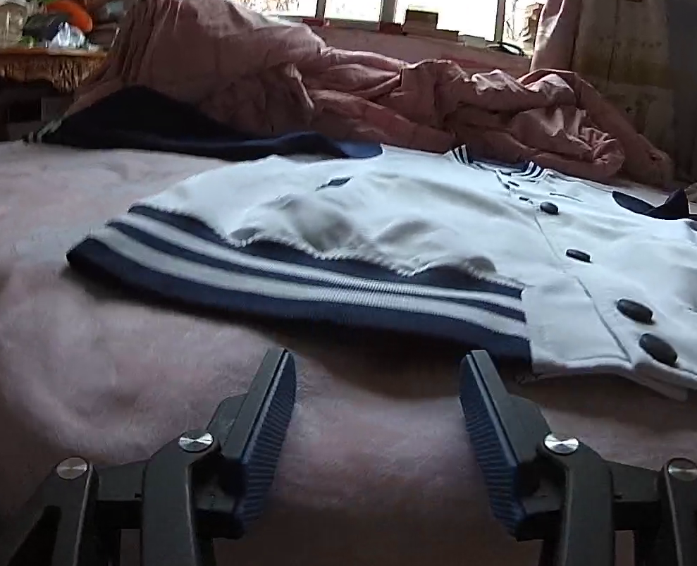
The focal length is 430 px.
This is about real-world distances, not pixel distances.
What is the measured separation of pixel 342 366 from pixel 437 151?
2.651 ft

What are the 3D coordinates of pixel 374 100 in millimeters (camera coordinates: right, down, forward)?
(55, -399, 888)

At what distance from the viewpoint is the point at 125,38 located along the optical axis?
54.2 cm

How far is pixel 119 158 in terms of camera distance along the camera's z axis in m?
0.424

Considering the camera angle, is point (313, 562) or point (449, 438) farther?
point (449, 438)

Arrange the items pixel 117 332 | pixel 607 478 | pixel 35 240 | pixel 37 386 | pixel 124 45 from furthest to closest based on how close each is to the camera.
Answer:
pixel 124 45
pixel 35 240
pixel 117 332
pixel 37 386
pixel 607 478

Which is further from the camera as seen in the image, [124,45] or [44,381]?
[124,45]

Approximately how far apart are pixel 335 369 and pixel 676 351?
0.423ft

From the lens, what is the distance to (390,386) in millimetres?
129

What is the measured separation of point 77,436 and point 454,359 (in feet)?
0.382

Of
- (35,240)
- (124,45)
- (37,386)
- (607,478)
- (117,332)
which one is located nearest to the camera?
(607,478)

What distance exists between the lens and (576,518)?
56mm

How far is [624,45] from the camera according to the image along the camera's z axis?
115.8cm

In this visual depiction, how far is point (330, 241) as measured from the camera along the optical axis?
0.684ft

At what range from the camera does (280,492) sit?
9.1 cm

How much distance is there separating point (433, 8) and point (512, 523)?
181.2 centimetres

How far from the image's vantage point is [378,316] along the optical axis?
0.143m

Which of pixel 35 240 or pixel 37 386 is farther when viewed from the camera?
pixel 35 240

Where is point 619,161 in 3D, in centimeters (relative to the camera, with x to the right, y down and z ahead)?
(65.6, -28.4, 87.0)

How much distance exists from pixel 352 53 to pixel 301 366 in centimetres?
91.5

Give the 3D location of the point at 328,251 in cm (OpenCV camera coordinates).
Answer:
(-1.0, -1.5, 20.2)

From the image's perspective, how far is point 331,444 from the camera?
106 mm

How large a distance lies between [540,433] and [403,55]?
5.100 feet
